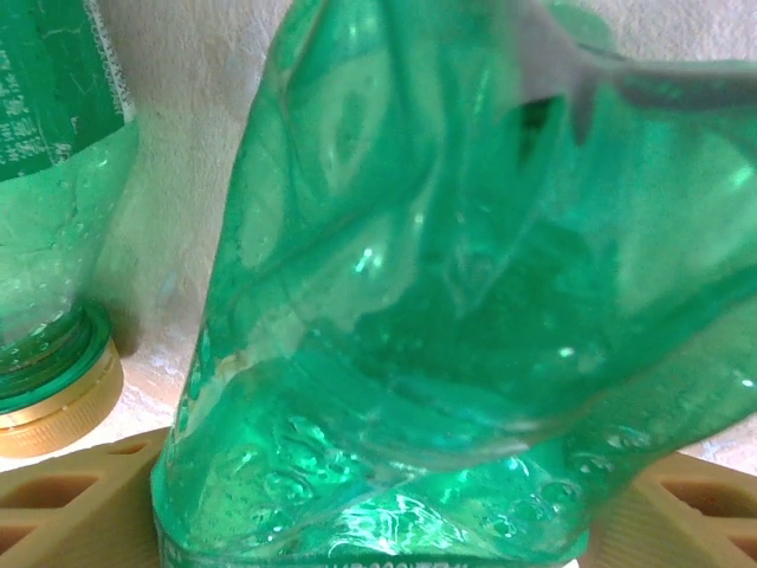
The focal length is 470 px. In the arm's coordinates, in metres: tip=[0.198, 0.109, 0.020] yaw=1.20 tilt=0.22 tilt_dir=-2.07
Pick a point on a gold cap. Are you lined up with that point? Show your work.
Gold cap: pixel (46, 402)
Where the gripper would land: (379, 449)
Gap right in the picture ≈ -0.061 m
Gap up in the picture ≈ 0.012 m
Picture right, in the arm's axes = (cos(yaw), sin(yaw)) = (cos(1.20), sin(1.20)) = (0.362, 0.932)
Picture up, in the arm's axes = (-sin(yaw), cos(yaw)) = (-0.932, 0.362)
Move = gap right × picture right + gap up × picture up = -0.061 × (0.362, 0.932) + 0.012 × (-0.932, 0.362) = (-0.033, -0.053) m
New position = tip + move = (0.198, 0.109) + (-0.033, -0.053) = (0.165, 0.056) m
Length of the move = √((-0.033)² + (-0.053)²) = 0.062 m
Lined up (within 0.02 m)? 0.062 ≥ 0.02, so no
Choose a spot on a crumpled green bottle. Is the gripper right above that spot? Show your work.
Crumpled green bottle: pixel (450, 296)
Where the gripper would land: (379, 449)
Gap right in the picture ≈ 0.012 m
Gap up in the picture ≈ 0.038 m
Picture right, in the arm's axes = (cos(yaw), sin(yaw)) = (cos(1.20), sin(1.20)) = (0.362, 0.932)
Picture up, in the arm's axes = (-sin(yaw), cos(yaw)) = (-0.932, 0.362)
Move = gap right × picture right + gap up × picture up = 0.012 × (0.362, 0.932) + 0.038 × (-0.932, 0.362) = (-0.031, 0.025) m
New position = tip + move = (0.198, 0.109) + (-0.031, 0.025) = (0.167, 0.134) m
Length of the move = √((-0.031)² + 0.025²) = 0.040 m
Lined up (within 0.02 m)? 0.040 ≥ 0.02, so no
